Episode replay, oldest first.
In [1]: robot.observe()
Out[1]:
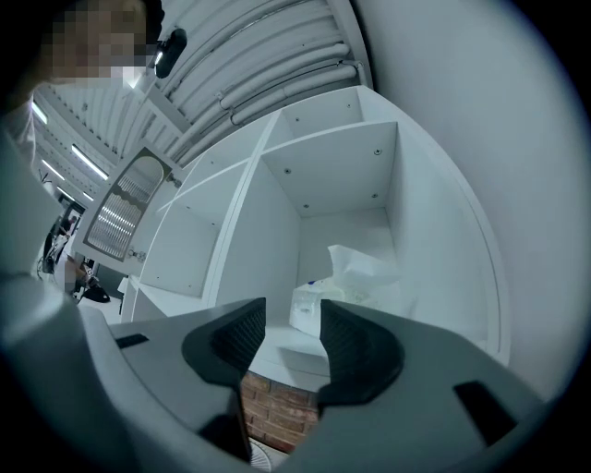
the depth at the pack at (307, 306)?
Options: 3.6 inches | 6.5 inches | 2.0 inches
6.5 inches
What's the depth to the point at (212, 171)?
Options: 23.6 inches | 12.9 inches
23.6 inches
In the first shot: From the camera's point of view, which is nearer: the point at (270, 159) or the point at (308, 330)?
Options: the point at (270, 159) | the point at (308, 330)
the point at (308, 330)
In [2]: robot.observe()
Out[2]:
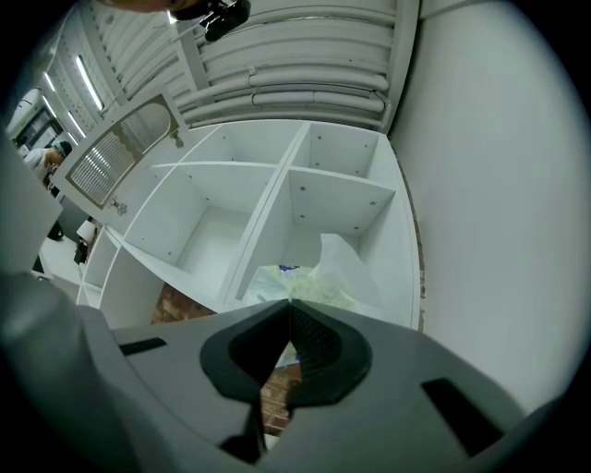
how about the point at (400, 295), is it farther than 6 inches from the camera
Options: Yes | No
Yes
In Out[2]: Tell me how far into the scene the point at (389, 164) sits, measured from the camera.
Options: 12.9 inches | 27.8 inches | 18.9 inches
12.9 inches
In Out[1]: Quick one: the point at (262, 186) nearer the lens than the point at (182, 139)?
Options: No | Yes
Yes
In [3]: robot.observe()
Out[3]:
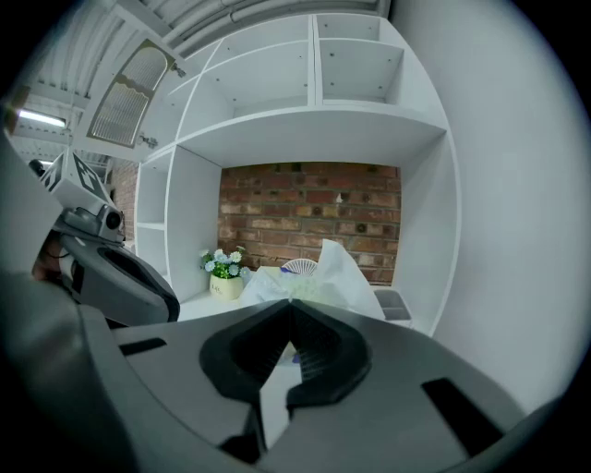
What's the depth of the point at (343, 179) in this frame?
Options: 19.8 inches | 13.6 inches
19.8 inches
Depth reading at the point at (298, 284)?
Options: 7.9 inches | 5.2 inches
5.2 inches
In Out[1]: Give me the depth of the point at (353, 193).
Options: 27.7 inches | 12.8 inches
12.8 inches
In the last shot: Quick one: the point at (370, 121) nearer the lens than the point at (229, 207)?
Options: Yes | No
Yes
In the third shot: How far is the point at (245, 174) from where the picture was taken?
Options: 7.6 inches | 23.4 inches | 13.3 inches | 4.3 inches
23.4 inches
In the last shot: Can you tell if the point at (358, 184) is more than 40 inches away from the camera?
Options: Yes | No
No
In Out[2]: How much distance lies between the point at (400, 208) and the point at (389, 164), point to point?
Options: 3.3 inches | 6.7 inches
6.7 inches
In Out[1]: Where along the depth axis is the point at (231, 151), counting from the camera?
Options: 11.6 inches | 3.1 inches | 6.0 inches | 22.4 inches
22.4 inches
